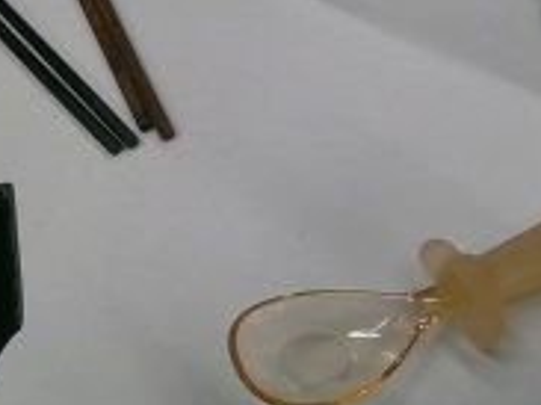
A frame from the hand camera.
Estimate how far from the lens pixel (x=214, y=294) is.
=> 161 mm
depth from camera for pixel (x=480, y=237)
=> 161 mm
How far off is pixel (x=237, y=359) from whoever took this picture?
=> 148 mm
